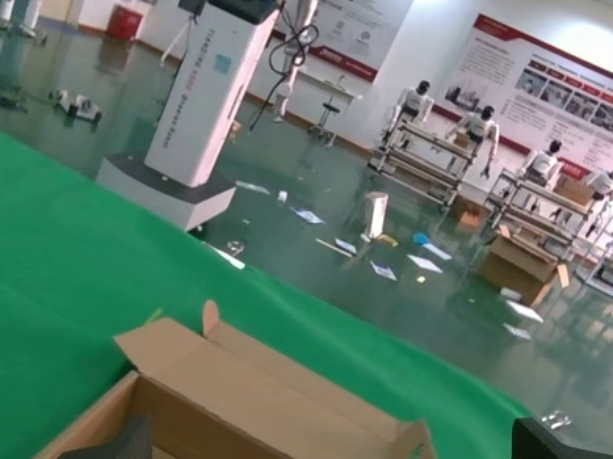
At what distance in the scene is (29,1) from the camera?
5237mm

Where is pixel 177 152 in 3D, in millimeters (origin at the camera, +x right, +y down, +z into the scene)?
(-621, -370, 2455)

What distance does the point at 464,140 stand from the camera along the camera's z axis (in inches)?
279.96

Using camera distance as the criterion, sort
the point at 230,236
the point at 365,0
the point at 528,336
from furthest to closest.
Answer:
the point at 365,0
the point at 528,336
the point at 230,236

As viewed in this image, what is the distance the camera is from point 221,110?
2373 mm

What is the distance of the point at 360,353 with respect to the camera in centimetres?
69.6

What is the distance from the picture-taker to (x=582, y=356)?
3752 mm

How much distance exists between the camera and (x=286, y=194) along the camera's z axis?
4.146 meters

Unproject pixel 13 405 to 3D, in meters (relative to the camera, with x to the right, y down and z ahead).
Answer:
(-0.223, 0.135, 0.386)

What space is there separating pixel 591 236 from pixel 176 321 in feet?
24.346

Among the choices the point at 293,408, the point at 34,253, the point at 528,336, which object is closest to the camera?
the point at 293,408

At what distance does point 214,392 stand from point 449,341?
8.704 feet

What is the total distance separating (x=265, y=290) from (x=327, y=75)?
22.297 ft

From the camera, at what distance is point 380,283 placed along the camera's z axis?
3239 mm

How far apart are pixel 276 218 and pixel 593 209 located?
16.926ft

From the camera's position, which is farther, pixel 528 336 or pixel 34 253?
pixel 528 336

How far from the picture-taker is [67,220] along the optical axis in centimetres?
67.5

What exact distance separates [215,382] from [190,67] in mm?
2127

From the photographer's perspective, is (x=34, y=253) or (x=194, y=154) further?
(x=194, y=154)

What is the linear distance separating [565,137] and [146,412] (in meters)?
7.712

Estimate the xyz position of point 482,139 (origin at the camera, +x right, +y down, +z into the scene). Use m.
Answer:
(2.365, -1.213, 6.953)

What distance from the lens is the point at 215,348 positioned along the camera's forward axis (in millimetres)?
564

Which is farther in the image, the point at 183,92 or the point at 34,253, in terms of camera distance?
the point at 183,92
